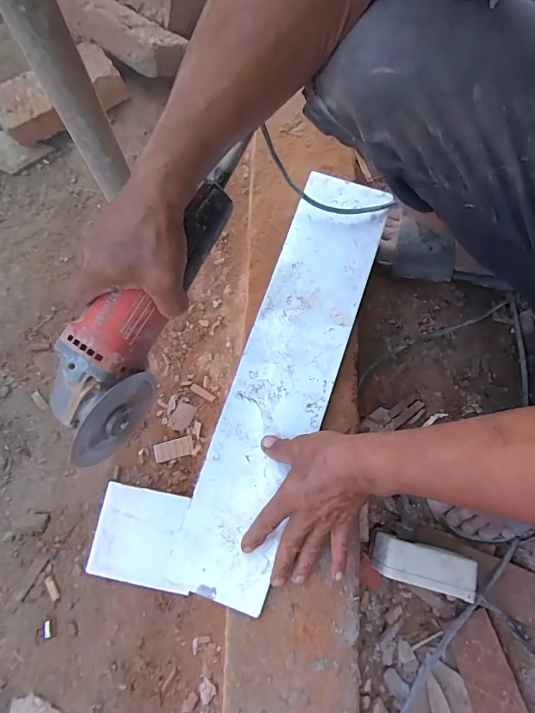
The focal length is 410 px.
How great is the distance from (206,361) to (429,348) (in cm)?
31.3

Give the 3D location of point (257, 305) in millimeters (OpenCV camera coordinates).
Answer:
(-12, -62, 501)

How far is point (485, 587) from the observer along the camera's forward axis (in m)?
0.485

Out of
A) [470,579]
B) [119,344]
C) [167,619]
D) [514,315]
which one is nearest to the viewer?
[119,344]

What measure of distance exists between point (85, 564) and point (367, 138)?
22.95 inches

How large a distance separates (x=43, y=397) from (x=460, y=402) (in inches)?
22.72

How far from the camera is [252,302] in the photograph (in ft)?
1.652

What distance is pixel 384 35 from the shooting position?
0.804 ft

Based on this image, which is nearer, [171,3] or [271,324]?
[271,324]

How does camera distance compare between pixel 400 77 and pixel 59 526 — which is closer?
pixel 400 77

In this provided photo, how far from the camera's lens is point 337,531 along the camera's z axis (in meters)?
0.386

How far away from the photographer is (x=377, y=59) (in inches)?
9.79

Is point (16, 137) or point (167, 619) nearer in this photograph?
point (167, 619)

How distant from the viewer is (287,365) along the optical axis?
1.509ft

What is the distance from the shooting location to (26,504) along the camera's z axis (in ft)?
1.817

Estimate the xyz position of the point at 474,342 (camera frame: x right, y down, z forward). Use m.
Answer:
(0.295, -0.020, 0.572)

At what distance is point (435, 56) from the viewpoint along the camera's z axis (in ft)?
0.809

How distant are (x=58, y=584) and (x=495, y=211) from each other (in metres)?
0.641

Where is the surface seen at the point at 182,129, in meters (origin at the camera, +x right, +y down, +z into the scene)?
(-0.056, -0.151, 0.270)

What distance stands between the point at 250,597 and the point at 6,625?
13.29 inches

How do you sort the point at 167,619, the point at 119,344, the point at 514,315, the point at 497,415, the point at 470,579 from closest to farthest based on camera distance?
1. the point at 497,415
2. the point at 119,344
3. the point at 470,579
4. the point at 167,619
5. the point at 514,315

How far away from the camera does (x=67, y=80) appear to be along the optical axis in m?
0.354

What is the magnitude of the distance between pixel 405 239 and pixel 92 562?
576 mm
